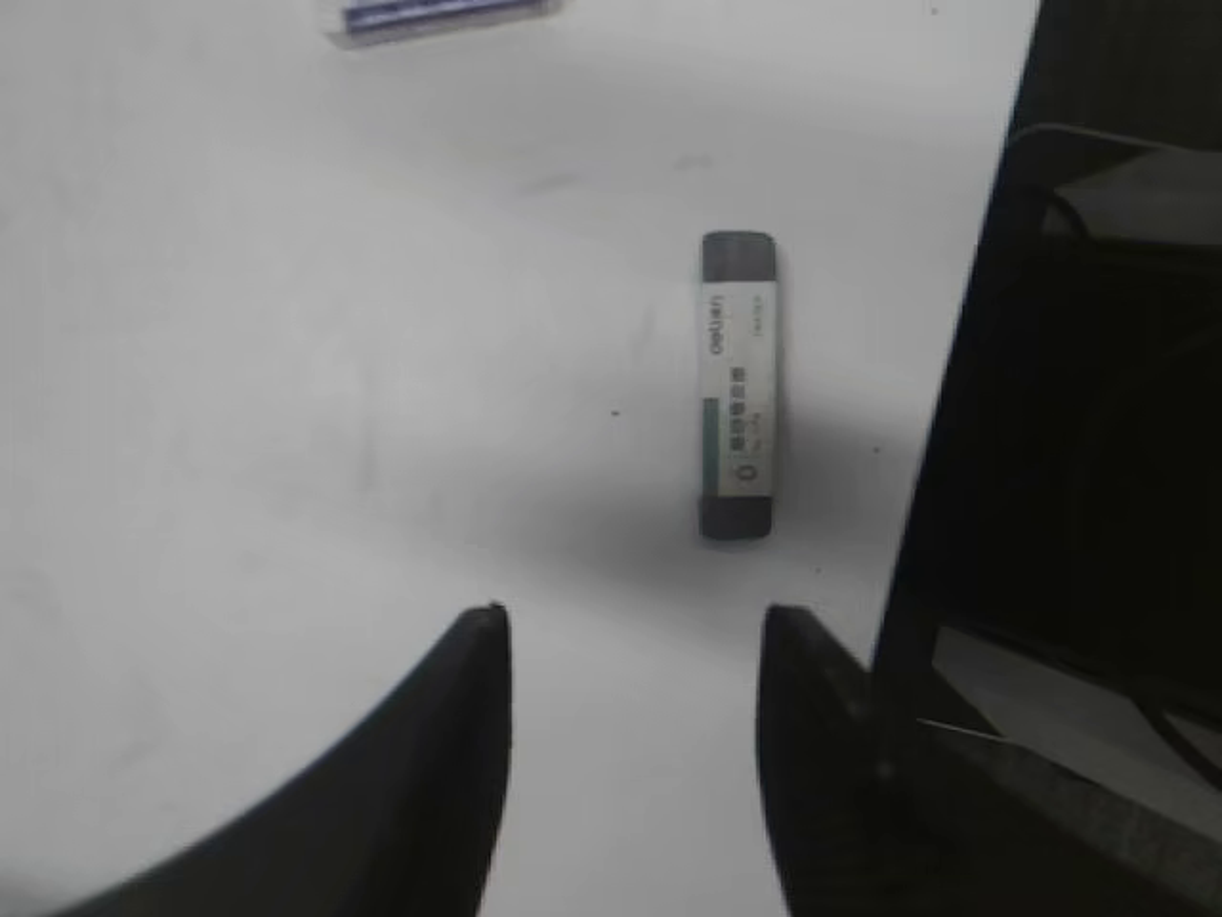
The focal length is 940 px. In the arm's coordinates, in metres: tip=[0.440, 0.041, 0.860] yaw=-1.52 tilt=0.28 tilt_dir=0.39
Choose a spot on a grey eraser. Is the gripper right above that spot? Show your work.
Grey eraser: at (739, 411)
Going straight down, the gripper lands at: (664, 542)
Gap right in the picture ≈ 0.016 m
Gap up in the picture ≈ 0.029 m
Picture right, in the arm's axes = (cos(yaw), sin(yaw)) = (cos(-1.52), sin(-1.52)) = (0.051, -0.999)
Picture up, in the arm's axes = (-sin(yaw), cos(yaw)) = (0.999, 0.051)
Move = gap right × picture right + gap up × picture up = 0.016 × (0.051, -0.999) + 0.029 × (0.999, 0.051) = (0.030, -0.015) m
New position = tip + move = (0.440, 0.041) + (0.030, -0.015) = (0.470, 0.026) m
Length of the move = √(0.030² + (-0.015)²) = 0.034 m
Lined up (within 0.02 m)? 0.034 ≥ 0.02, so no
